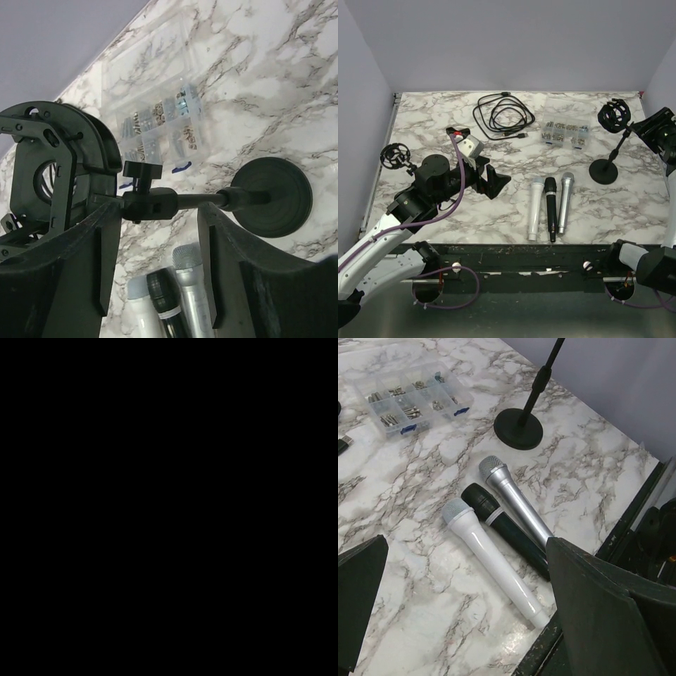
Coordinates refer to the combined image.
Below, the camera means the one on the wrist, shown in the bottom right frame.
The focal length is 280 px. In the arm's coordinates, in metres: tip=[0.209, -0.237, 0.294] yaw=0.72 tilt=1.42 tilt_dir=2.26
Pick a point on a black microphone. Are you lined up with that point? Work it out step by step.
Black microphone: at (506, 529)
Spot straight below the gripper: (431, 625)
Offset right in the picture ~ 0.105 m
Offset up in the picture ~ 0.144 m
Picture right, in the arm's axes = (cos(yaw), sin(yaw)) = (cos(0.72), sin(0.72)) = (0.752, 0.659)
Picture up, in the arm's axes = (-sin(yaw), cos(yaw)) = (-0.659, 0.752)
Move = offset right * picture right + offset up * picture up = 0.105 * (0.752, 0.659) + 0.144 * (-0.659, 0.752) = (-0.016, 0.177) m
Target = tip + move = (0.209, -0.237) + (-0.016, 0.177) = (0.193, -0.060) m
Distance to move = sqrt((-0.016)**2 + 0.177**2) = 0.178 m
Lined up (within 0.02 m)? 0.178 >= 0.02, so no
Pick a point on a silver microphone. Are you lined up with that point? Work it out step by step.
Silver microphone: at (517, 504)
Spot straight below the gripper: (431, 625)
Offset right in the picture ~ 0.126 m
Offset up in the picture ~ 0.194 m
Picture right, in the arm's axes = (cos(yaw), sin(yaw)) = (cos(0.72), sin(0.72)) = (0.752, 0.659)
Picture up, in the arm's axes = (-sin(yaw), cos(yaw)) = (-0.659, 0.752)
Move = offset right * picture right + offset up * picture up = 0.126 * (0.752, 0.659) + 0.194 * (-0.659, 0.752) = (-0.033, 0.229) m
Target = tip + move = (0.209, -0.237) + (-0.033, 0.229) = (0.176, -0.008) m
Distance to move = sqrt((-0.033)**2 + 0.229**2) = 0.231 m
Lined up (within 0.02 m)? 0.231 >= 0.02, so no
